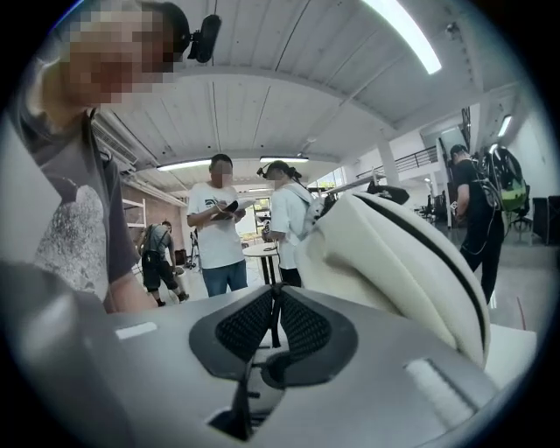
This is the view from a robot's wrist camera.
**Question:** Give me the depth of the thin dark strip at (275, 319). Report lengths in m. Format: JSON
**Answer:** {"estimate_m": 0.094}

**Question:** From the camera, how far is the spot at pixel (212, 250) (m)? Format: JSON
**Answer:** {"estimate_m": 0.960}

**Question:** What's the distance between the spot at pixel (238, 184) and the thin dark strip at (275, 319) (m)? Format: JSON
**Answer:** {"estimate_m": 4.377}

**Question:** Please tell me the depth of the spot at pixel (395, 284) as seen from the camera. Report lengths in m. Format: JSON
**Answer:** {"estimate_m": 0.062}

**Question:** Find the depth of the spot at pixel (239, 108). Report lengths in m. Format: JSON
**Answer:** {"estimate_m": 1.537}

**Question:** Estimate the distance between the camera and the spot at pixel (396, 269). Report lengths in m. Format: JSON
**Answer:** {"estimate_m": 0.063}

